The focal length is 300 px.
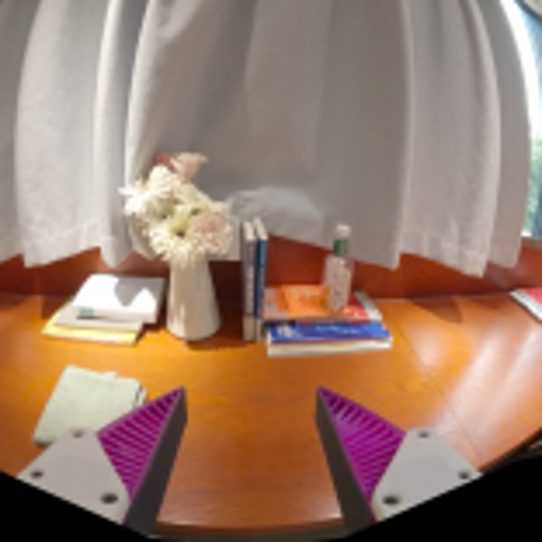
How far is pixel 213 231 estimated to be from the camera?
54.5 centimetres

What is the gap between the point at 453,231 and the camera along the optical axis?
2.352 ft

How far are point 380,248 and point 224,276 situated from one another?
1.311 feet

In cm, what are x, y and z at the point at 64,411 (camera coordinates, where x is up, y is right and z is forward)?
(-25.6, -36.7, 40.8)

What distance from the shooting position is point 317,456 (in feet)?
1.339

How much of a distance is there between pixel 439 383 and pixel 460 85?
748 millimetres

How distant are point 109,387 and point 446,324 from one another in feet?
2.809

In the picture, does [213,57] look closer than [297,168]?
Yes

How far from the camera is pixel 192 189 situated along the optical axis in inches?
22.62

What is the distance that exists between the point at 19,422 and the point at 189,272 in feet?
1.608

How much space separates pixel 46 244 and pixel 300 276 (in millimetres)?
673

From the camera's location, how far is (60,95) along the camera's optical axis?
1.607 feet

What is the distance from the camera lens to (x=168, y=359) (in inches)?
23.61

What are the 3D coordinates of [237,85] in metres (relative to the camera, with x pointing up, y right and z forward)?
(0.426, -0.068, 0.600)

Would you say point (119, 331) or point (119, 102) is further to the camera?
point (119, 331)

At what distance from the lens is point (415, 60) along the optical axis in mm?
592

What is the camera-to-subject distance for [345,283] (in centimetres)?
68.2

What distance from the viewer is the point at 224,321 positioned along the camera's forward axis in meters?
0.743

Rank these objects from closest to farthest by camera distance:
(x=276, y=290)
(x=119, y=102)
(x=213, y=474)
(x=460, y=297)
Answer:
(x=213, y=474) → (x=119, y=102) → (x=276, y=290) → (x=460, y=297)

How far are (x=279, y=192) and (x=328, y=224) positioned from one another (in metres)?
0.145

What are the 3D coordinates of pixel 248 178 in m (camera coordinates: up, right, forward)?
(0.225, -0.053, 0.720)

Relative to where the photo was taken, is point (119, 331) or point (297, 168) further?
point (297, 168)

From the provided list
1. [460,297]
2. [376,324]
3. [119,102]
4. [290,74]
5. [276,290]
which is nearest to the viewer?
[119,102]
